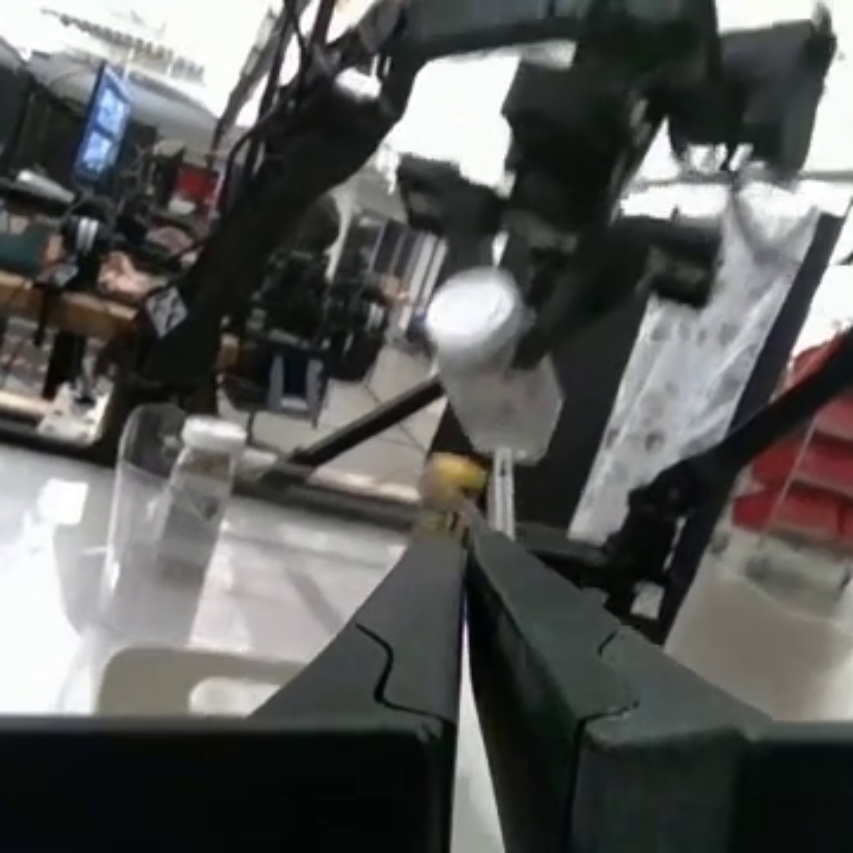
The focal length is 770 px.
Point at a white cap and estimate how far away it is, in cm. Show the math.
Pixel: (475, 316)
Edge pixels: (429, 338), (520, 293)
Apparent size = sqrt((520 - 429)^2 + (338 - 293)^2) = 102 px
Actual size: about 5.0 cm
Depth = focal length * actual size / apparent size = 770 * 5.0 / 102 = 37.7 cm
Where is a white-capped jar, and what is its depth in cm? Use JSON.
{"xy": [505, 401], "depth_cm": 39.2}
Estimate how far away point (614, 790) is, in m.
0.054
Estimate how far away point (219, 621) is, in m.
0.509
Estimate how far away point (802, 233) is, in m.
2.353
